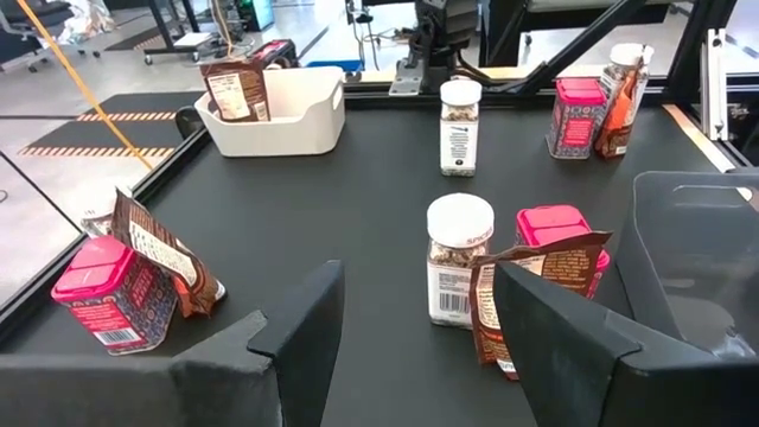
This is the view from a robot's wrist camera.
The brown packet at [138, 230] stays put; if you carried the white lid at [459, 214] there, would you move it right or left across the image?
left
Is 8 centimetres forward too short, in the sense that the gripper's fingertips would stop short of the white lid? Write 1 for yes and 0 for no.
1
